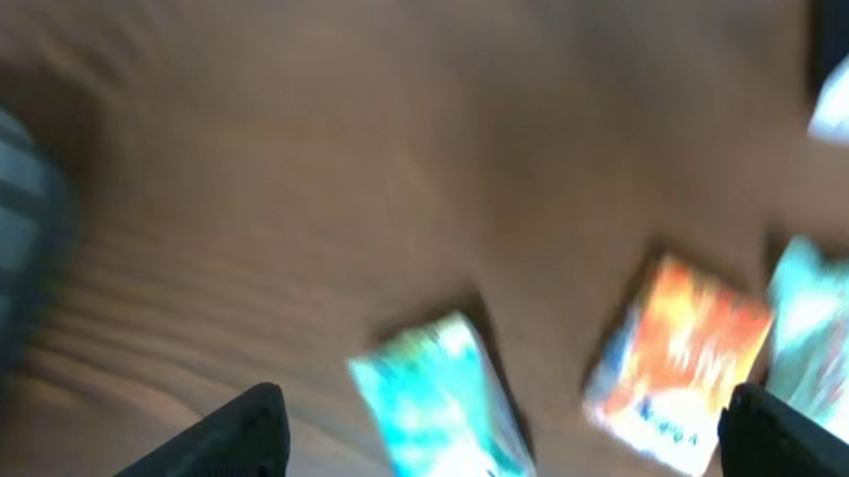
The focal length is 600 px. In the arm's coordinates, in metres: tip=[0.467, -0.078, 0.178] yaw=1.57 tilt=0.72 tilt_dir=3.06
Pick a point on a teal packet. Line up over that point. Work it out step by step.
Teal packet: pixel (428, 382)
Where the gripper would land: (472, 390)
Offset right in the picture: about -0.018 m
Offset up in the picture: about 0.003 m
Picture right, in the arm's axes = (cos(yaw), sin(yaw)) = (cos(1.57), sin(1.57)) = (0.001, 1.000)
Picture up, in the arm's axes = (-sin(yaw), cos(yaw)) = (-1.000, 0.001)
Move = offset right * picture right + offset up * picture up = -0.018 * (0.001, 1.000) + 0.003 * (-1.000, 0.001) = (-0.003, -0.018) m
Goal = tip + move = (0.467, -0.078) + (-0.003, -0.018) = (0.464, -0.096) m
Length of the move = sqrt((-0.003)^2 + (-0.018)^2) = 0.018 m
Already lined up (within 0.02 m)? 0.018 < 0.02, so yes
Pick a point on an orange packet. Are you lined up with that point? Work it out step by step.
Orange packet: pixel (680, 357)
Where the gripper would land: (472, 390)
Offset right in the picture: about 0.085 m
Offset up in the picture: about 0.014 m
Picture right, in the arm's axes = (cos(yaw), sin(yaw)) = (cos(1.57), sin(1.57)) = (0.001, 1.000)
Picture up, in the arm's axes = (-sin(yaw), cos(yaw)) = (-1.000, 0.001)
Move = offset right * picture right + offset up * picture up = 0.085 * (0.001, 1.000) + 0.014 * (-1.000, 0.001) = (-0.014, 0.085) m
Goal = tip + move = (0.467, -0.078) + (-0.014, 0.085) = (0.453, 0.007) m
Length of the move = sqrt((-0.014)^2 + 0.085^2) = 0.086 m
Lined up (within 0.02 m)? 0.086 >= 0.02, so no
